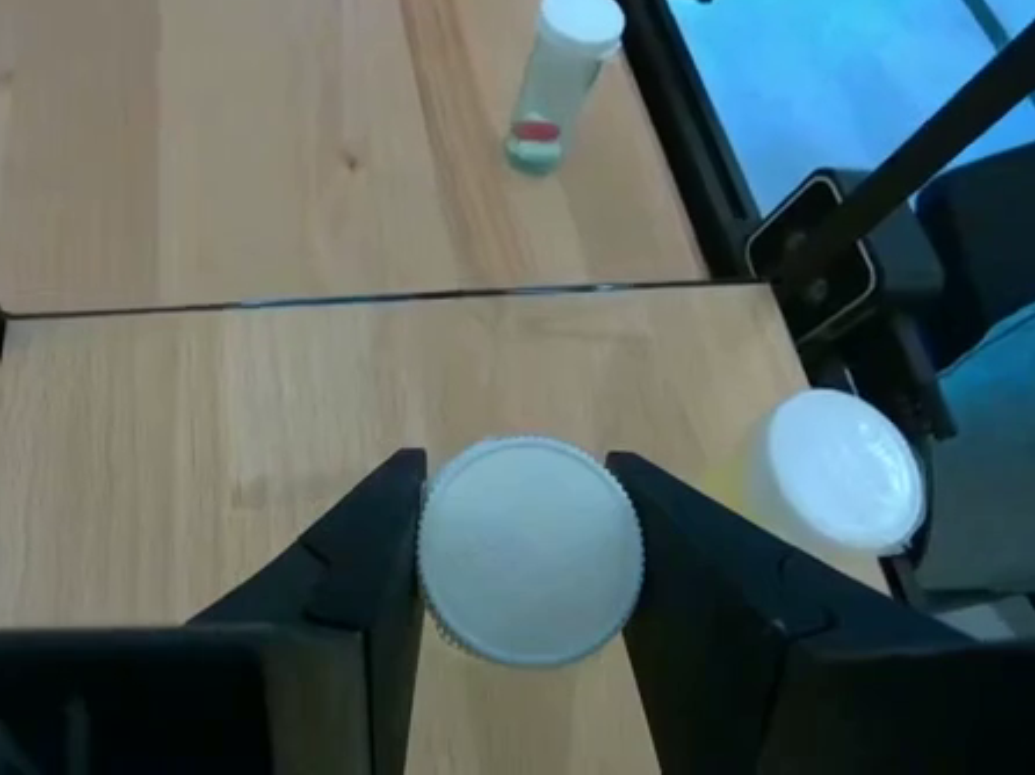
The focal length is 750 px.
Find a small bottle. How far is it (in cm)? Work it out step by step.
Pixel: (558, 75)
Edge pixels: (525, 70), (592, 87)
Span in pixels = √((592 − 525)² + (87 − 70)²) = 69 px
Physical span ≈ 2.3 cm
Depth = focal length × physical span ÷ span in pixels = 750 × 2.3 ÷ 69 = 25.0 cm
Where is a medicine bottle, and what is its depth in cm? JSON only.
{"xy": [530, 548], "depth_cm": 8.6}
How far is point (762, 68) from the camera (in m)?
1.572
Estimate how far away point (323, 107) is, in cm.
27.8
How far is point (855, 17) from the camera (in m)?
1.728
